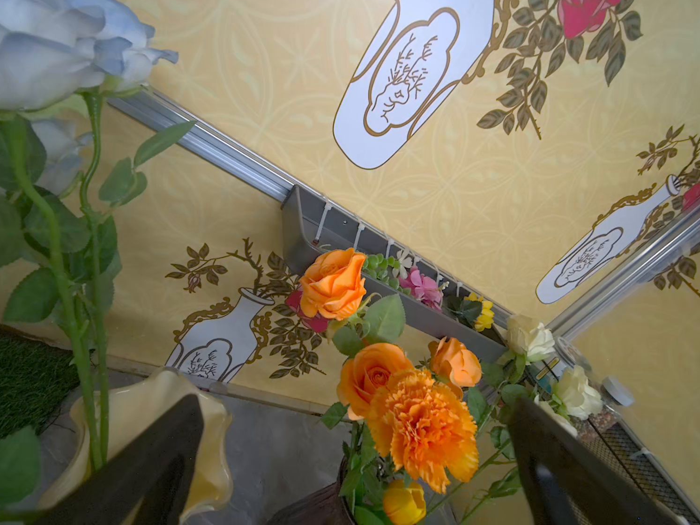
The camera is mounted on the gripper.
Q1. To move the flower at x=421, y=424 onto the spot of the cream-amber vase by the shortest path, which way does it go in the image, right or left? Answer in JSON.
A1. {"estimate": "left"}

Q2. If the flower at x=421, y=424 is dragged toward the cream-amber vase, which side of the flower at x=421, y=424 leads, left or right? Answer in JSON.
A2. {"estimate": "left"}

